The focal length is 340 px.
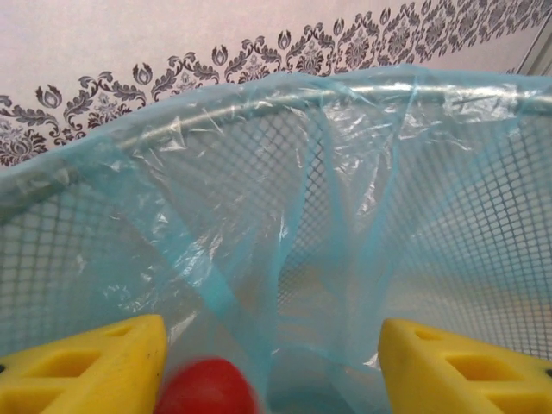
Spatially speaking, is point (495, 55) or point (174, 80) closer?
point (174, 80)

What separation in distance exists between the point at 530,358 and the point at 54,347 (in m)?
0.10

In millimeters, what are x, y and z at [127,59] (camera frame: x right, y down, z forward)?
(-94, -100, 222)

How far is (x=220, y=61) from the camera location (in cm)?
26.0

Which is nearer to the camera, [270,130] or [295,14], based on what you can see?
[270,130]

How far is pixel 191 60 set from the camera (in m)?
0.25

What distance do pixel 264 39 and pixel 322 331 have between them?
0.22m

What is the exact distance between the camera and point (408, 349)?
0.08 metres

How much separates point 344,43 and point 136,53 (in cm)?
19.2

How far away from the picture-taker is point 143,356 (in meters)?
0.08

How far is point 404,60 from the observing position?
1.255ft

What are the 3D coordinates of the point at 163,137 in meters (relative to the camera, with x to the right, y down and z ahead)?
(-0.032, -0.022, 0.102)

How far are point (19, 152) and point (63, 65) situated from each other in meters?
0.07

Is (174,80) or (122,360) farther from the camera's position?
(174,80)

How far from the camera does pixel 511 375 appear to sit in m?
0.06

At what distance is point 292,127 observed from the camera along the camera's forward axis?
0.387 feet

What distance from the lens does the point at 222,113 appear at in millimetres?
107
